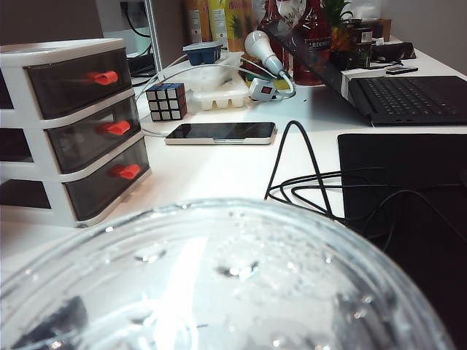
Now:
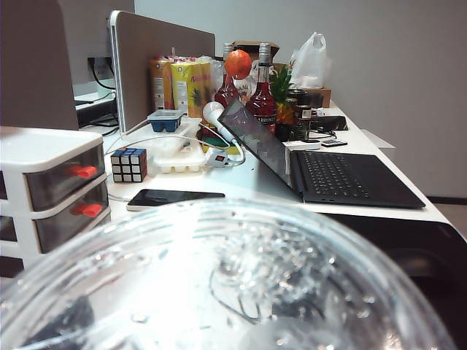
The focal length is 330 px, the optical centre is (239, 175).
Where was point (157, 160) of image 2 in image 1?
[196, 95]
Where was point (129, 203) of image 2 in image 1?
[168, 136]
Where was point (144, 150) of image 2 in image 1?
[182, 84]
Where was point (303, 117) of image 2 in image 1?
[363, 41]
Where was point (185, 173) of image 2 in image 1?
[228, 108]
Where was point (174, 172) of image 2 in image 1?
[215, 108]
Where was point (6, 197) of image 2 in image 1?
[11, 106]
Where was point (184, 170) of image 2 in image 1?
[227, 106]
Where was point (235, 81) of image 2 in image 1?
[280, 4]
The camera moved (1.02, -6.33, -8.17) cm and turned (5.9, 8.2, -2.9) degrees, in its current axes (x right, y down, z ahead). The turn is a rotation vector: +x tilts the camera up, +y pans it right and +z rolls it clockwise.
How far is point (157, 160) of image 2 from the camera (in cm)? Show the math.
Match in image 1: (196, 95)
Lens distortion: small
Corrected for the turn = (196, 95) rotated by (-5.9, -8.2, 2.9) degrees = (151, 125)
Disparity in y = 125 - 160 = -35 px
Pixels from centre = 125 - 175 = -50 px
Depth = (focal length * move down - pixels from centre * move ahead) / disparity = (330 * (-6.33) - (-50) * (-8.17)) / (-35) = (-2088.9 - 408.5) / (-35) = -2497.4 / (-35) = 71.4 cm
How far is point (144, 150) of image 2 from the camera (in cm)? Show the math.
Match in image 1: (182, 84)
Lens distortion: small
Corrected for the turn = (182, 84) rotated by (-5.9, -8.2, 2.9) degrees = (138, 113)
Disparity in y = 113 - 150 = -37 px
Pixels from centre = 113 - 175 = -62 px
Depth = (focal length * move down - pixels from centre * move ahead) / disparity = (330 * (-6.33) - (-62) * (-8.17)) / (-37) = (-2088.9 - 506.54) / (-37) = -2595.44 / (-37) = 70.1 cm
